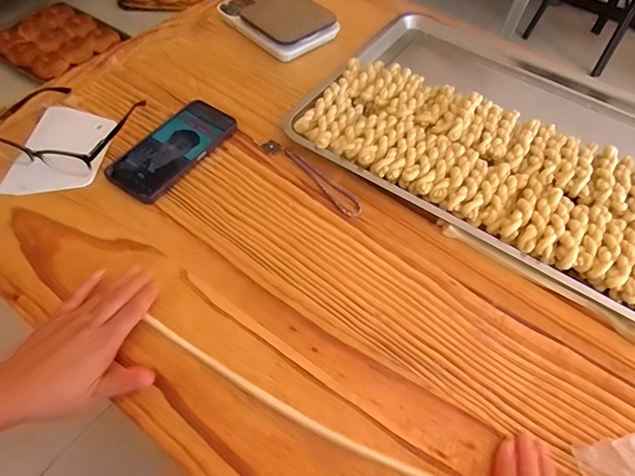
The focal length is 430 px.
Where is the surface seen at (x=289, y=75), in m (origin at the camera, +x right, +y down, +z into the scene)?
(-0.041, -0.236, 0.619)

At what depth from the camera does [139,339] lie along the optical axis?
0.399 meters

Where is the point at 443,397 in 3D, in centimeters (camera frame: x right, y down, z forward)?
(11.6, 14.6, 39.0)

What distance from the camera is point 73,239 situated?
1.485ft

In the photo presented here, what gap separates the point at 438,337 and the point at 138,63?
550 millimetres

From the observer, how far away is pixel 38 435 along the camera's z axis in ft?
2.982

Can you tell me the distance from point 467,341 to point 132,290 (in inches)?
13.05

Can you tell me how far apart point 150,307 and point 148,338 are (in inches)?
1.17

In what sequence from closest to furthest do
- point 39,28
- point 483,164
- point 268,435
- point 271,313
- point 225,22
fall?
point 268,435, point 271,313, point 483,164, point 225,22, point 39,28

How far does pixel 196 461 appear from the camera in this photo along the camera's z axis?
0.351m

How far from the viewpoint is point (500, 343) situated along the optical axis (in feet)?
1.375

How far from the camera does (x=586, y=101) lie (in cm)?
63.0

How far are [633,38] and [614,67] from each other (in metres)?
0.123

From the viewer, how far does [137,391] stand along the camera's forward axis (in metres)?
0.368

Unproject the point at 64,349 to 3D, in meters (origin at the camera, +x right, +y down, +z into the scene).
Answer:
(-0.214, 0.094, 0.361)

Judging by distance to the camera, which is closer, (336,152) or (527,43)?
(336,152)

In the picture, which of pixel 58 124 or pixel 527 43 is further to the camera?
pixel 527 43

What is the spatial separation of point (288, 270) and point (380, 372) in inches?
5.42

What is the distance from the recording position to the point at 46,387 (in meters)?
0.341

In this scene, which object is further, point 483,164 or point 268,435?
point 483,164

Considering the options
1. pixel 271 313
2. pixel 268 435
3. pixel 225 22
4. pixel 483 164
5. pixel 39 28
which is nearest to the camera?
pixel 268 435

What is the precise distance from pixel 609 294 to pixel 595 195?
0.123 m

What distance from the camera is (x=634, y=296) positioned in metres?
0.429
